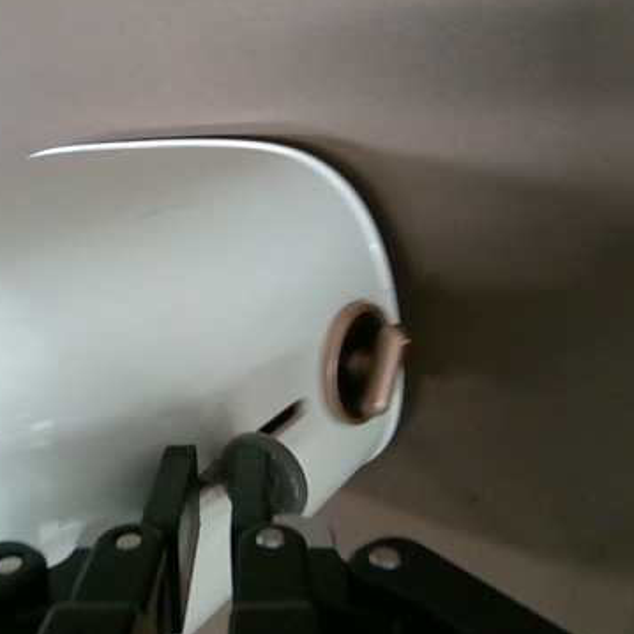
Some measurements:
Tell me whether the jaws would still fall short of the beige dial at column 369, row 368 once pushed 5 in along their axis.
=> nope
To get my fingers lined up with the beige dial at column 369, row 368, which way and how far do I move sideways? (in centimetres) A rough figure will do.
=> right: 4
